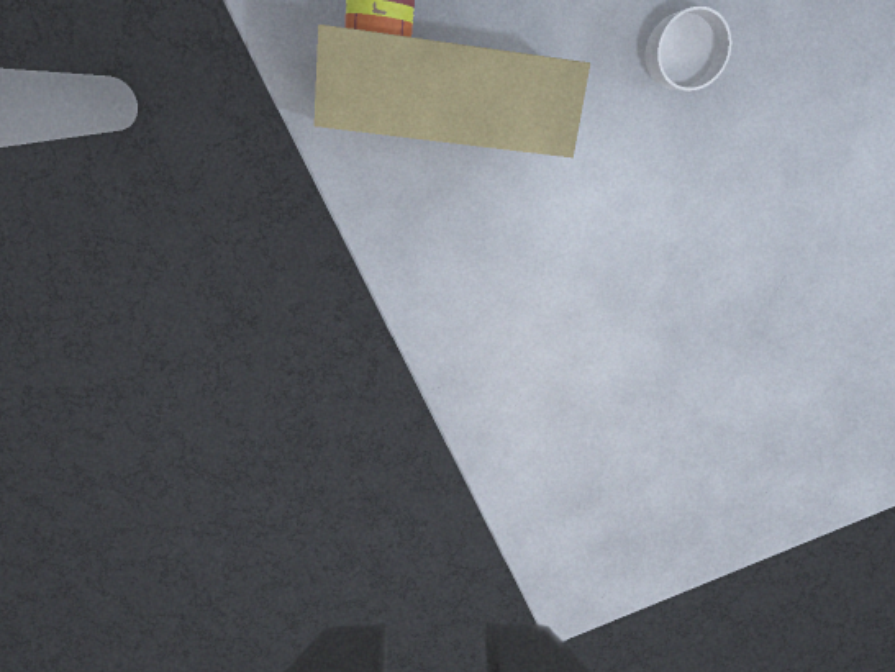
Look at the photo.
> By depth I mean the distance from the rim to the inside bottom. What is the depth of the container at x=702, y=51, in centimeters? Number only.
1.7
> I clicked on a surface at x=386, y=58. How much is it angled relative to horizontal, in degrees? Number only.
0
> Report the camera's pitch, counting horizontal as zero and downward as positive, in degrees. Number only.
71
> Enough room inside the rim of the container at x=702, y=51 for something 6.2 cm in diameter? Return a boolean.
false
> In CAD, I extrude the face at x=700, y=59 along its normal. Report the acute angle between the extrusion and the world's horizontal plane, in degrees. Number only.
89
